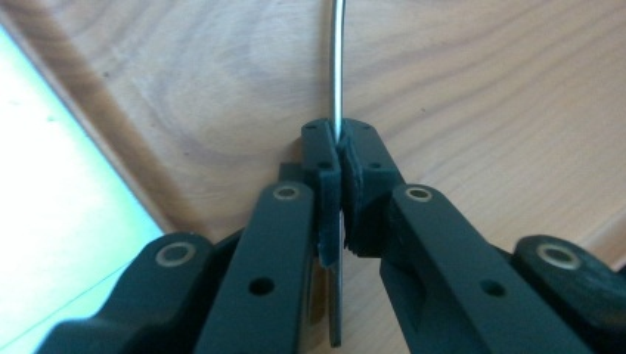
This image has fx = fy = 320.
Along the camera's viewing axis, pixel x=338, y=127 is 100 mm out.
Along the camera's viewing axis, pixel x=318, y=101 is 106 mm out.
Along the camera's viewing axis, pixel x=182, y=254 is 65 mm out.
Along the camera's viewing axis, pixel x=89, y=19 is 88 mm out.
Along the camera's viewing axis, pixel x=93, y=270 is 99 mm out.
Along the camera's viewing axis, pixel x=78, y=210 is 96 mm out.
